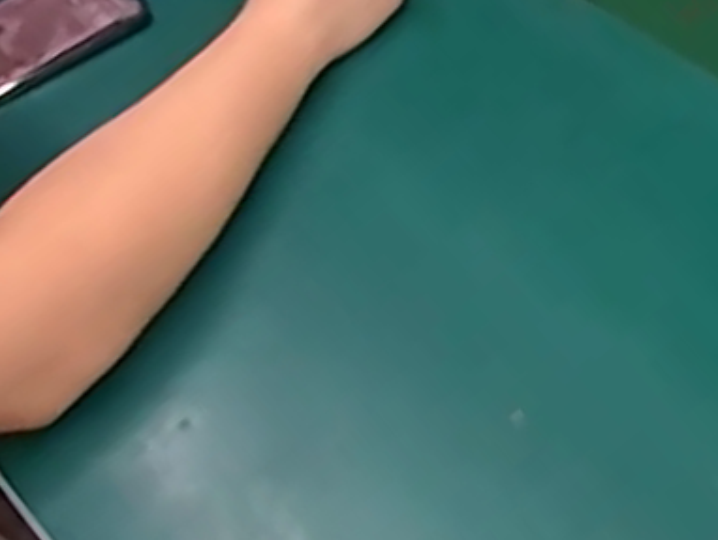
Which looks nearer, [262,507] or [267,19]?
[262,507]

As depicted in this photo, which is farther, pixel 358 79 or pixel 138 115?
pixel 358 79

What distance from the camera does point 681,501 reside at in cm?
55.1

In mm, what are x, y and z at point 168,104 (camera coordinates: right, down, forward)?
(-101, -89, 651)

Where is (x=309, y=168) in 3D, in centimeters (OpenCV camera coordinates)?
(-2.8, -5.8, 68.8)

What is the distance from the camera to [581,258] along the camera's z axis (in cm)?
62.2

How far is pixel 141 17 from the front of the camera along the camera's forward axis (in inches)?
30.23

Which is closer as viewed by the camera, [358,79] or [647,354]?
[647,354]

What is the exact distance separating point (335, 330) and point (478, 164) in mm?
122

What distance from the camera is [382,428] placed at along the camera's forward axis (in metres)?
0.588

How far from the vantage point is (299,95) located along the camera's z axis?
707mm

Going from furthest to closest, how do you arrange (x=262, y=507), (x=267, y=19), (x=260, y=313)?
(x=267, y=19)
(x=260, y=313)
(x=262, y=507)

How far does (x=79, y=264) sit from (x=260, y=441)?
12.1 centimetres

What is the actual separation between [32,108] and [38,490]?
0.271m

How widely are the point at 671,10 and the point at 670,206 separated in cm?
21.9

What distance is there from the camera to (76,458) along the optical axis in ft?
1.941

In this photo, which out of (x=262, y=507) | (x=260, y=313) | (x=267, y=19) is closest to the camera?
(x=262, y=507)

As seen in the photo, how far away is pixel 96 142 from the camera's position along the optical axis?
25.10 inches

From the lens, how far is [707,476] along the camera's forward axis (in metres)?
0.557

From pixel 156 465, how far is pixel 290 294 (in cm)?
11.0

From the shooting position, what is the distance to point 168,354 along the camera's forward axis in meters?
0.624

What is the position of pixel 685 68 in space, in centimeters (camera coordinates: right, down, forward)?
(18.6, -11.4, 67.3)

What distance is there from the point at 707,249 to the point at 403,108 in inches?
7.55
